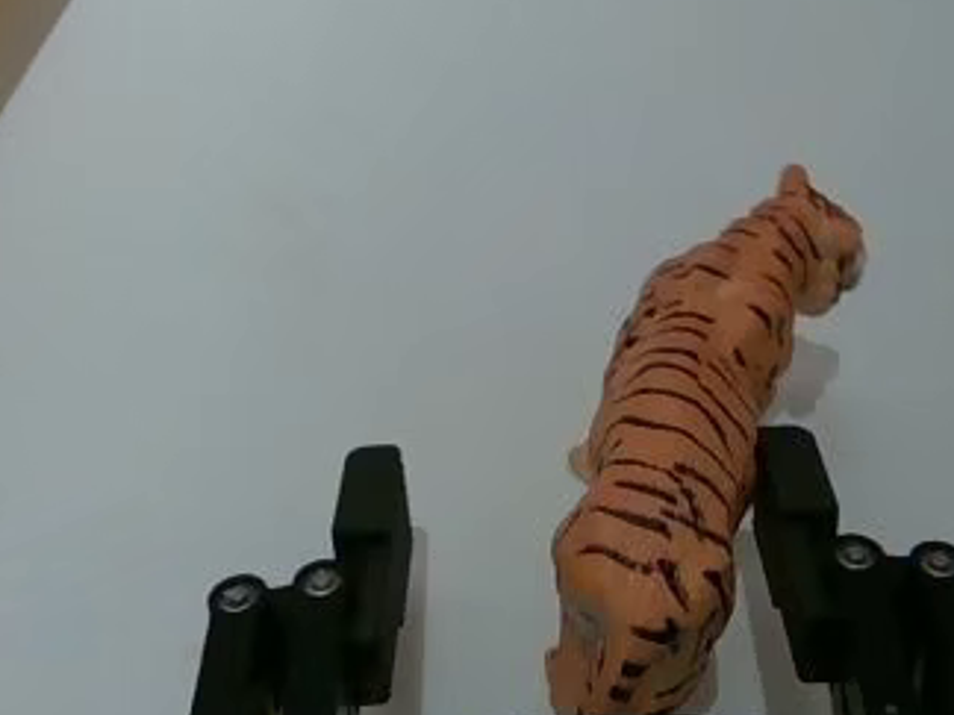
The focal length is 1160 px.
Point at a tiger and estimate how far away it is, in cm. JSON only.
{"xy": [705, 345], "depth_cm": 16.7}
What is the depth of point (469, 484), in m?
0.221
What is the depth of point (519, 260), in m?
0.255
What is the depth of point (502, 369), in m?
0.238
